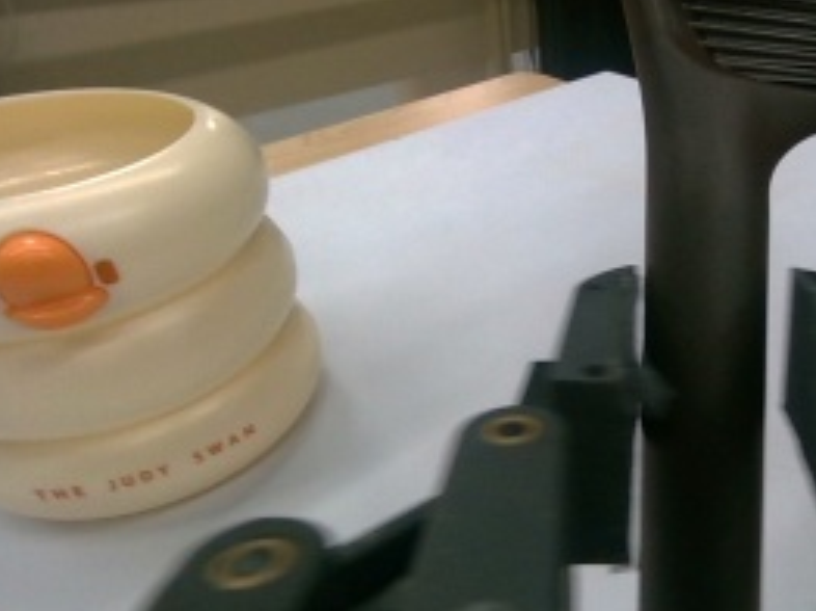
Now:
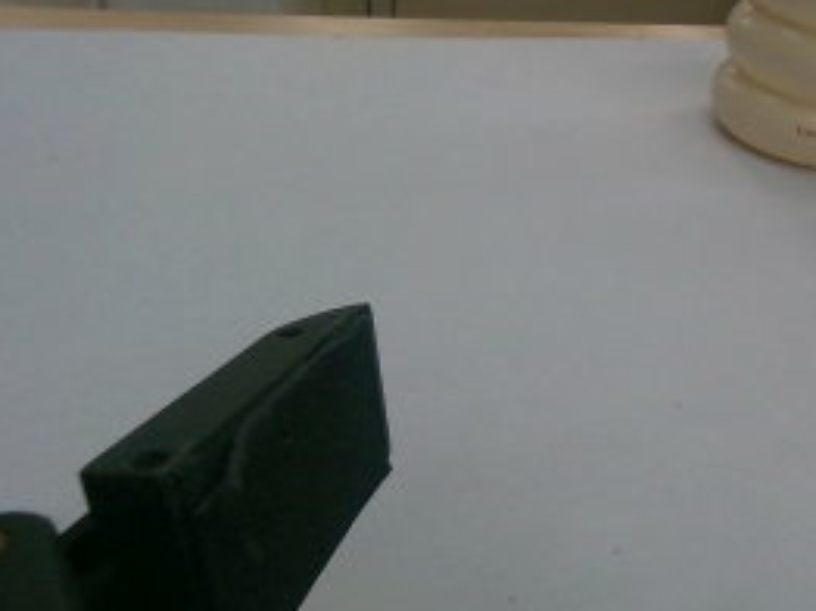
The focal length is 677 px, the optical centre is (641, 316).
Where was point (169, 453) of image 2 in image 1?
on the gripper
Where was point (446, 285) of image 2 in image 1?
out of view
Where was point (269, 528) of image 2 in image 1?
on the gripper
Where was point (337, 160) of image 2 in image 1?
out of view
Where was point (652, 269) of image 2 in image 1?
out of view
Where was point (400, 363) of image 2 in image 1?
out of view
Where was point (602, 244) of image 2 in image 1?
out of view
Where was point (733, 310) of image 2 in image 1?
out of view
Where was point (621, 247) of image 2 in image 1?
out of view
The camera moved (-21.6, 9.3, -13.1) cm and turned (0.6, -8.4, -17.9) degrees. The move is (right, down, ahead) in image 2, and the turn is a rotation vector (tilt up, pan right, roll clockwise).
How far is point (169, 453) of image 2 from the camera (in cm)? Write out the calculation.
Match in image 1: it moves with the camera, so can't triangulate
Depth ≈ 5.5 cm
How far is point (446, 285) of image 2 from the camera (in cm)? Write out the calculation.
Match in image 1: out of view, so can't triangulate
Depth ≈ 21.5 cm
